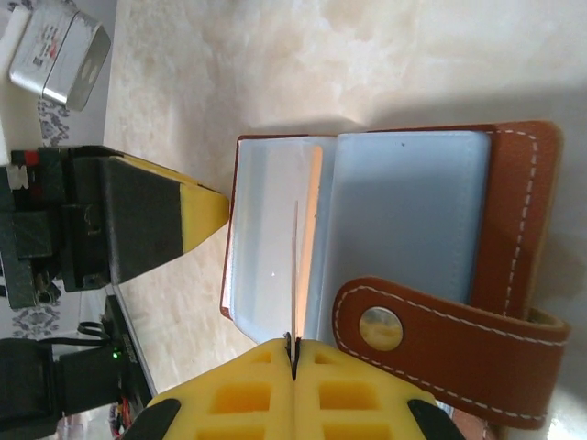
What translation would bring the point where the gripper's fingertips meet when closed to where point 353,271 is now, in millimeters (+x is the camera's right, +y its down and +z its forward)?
(18, -20, 19)

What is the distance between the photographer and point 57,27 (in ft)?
0.493

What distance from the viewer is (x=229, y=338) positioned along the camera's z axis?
0.225 m

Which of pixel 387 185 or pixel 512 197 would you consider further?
pixel 387 185

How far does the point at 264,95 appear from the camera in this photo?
0.625 ft

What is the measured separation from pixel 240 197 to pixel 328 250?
74 millimetres

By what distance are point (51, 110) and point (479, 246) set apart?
602mm

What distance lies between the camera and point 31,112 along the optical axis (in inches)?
6.60

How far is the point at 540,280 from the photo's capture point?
0.306 feet

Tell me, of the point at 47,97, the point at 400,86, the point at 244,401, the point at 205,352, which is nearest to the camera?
the point at 244,401

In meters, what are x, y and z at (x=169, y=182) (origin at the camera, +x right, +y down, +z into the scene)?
(-0.059, -0.020, 0.172)

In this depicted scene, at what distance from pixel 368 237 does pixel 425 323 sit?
3.3 centimetres

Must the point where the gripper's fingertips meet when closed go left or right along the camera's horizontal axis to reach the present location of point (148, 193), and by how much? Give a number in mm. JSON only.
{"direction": "left", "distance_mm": 69}

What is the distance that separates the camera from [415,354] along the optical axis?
0.269 feet

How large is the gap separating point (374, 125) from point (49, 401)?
0.383m

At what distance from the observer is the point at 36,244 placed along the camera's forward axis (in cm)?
14.6

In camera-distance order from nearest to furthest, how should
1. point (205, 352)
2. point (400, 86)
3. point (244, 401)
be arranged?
1. point (244, 401)
2. point (400, 86)
3. point (205, 352)

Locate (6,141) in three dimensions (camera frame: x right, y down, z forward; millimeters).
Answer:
(-125, -36, 155)

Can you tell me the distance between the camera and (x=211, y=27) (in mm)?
238

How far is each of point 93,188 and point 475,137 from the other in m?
0.157

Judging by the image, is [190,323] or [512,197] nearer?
[512,197]

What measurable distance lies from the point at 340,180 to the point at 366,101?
0.041 m

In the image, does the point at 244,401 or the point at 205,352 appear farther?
the point at 205,352

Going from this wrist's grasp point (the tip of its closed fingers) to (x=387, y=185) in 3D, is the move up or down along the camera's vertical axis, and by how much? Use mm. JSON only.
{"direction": "up", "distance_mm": 46}

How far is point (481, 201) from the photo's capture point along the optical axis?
0.274 feet

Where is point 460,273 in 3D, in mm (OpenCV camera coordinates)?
(40, 12, 86)

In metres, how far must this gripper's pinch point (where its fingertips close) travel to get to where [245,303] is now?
0.089
